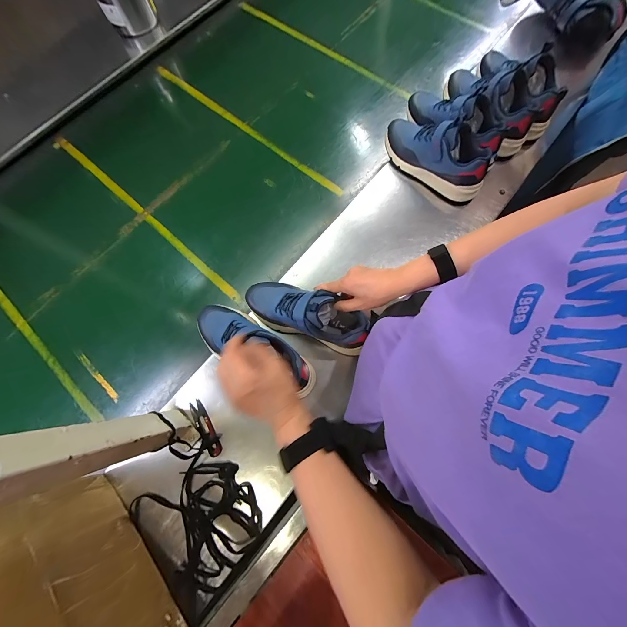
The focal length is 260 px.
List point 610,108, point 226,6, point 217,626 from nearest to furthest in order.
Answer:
1. point 217,626
2. point 610,108
3. point 226,6

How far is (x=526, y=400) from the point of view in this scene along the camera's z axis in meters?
0.138

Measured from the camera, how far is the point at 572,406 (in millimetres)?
126

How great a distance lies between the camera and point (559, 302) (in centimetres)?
16.7

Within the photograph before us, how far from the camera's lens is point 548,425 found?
12.3 centimetres

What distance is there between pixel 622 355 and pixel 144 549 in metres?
0.598

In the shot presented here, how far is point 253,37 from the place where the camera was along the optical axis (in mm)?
847

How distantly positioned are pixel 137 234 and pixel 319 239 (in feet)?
1.419

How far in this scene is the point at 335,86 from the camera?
74.9 centimetres

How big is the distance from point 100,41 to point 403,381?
119.7 centimetres

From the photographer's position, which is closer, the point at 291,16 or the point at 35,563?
the point at 35,563

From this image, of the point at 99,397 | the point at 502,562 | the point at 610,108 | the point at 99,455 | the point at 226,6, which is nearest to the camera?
the point at 502,562

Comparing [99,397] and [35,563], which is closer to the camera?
[35,563]

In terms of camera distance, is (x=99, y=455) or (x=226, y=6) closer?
(x=99, y=455)

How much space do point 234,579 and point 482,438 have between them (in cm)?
47.0

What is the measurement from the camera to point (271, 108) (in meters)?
0.718

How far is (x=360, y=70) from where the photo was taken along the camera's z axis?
0.731 meters

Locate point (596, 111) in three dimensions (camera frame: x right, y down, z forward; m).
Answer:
(0.664, -0.474, 0.619)

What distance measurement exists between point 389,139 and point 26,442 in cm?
75.5

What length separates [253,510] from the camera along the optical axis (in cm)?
42.1

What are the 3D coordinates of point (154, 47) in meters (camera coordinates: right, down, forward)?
(-0.455, -0.762, 0.756)

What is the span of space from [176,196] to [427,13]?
94.0cm

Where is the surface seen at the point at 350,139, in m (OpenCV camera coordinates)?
(0.095, -0.447, 0.677)
